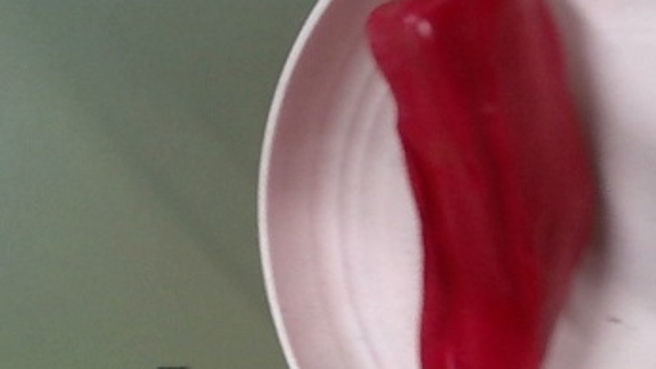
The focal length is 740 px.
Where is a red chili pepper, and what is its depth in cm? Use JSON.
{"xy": [468, 50], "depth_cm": 14.8}
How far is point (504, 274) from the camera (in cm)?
15.8
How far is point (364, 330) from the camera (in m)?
0.222
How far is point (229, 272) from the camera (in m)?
0.264
